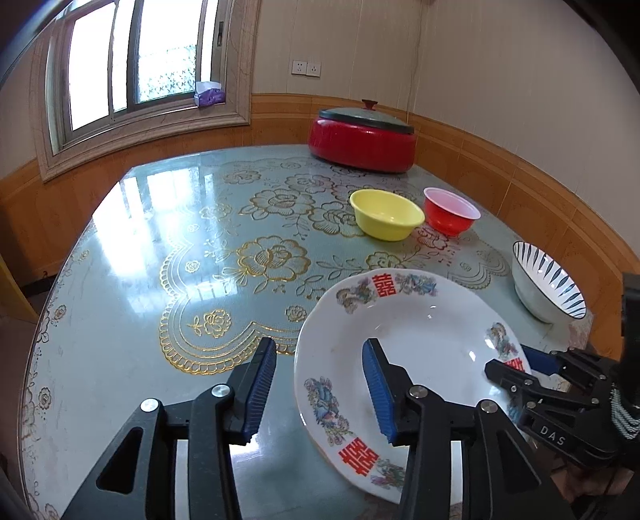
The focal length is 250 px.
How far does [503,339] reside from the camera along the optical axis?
177 millimetres

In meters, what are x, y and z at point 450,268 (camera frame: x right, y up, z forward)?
(0.196, 0.016, 0.330)

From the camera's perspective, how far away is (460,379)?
0.185 metres

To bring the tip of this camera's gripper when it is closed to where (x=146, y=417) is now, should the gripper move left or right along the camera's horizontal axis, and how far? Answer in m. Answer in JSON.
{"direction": "left", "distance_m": 0.057}

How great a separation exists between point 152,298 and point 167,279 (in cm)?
3.3

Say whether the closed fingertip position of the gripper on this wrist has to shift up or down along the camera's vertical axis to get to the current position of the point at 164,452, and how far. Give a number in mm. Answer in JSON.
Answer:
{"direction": "down", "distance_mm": 21}

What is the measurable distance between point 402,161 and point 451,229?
32.5cm

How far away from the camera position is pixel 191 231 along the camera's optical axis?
329 mm

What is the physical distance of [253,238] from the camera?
0.329 m

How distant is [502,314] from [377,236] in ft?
0.713

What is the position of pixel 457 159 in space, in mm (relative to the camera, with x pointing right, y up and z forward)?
(861, 747, 1220)

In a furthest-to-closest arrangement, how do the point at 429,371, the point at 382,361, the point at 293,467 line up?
1. the point at 429,371
2. the point at 293,467
3. the point at 382,361

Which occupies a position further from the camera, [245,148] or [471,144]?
[471,144]

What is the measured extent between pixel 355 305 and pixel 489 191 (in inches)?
54.52

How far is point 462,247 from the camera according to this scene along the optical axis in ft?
1.250

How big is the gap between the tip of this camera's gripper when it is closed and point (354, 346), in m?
0.060

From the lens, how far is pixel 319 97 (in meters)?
1.172

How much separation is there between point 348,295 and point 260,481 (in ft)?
0.528

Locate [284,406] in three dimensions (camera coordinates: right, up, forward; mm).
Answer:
(-27, -99, 172)

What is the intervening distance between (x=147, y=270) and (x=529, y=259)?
0.611 meters

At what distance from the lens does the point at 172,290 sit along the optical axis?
24.2cm

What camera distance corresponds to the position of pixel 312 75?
105.4 cm

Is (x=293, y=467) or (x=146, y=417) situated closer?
(x=146, y=417)

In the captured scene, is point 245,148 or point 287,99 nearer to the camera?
point 245,148

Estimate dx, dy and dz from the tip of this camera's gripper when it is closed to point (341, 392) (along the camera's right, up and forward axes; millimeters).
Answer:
(15, -39, 18)

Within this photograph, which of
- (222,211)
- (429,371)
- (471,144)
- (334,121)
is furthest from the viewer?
(471,144)

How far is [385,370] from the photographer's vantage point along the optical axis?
9.2 centimetres
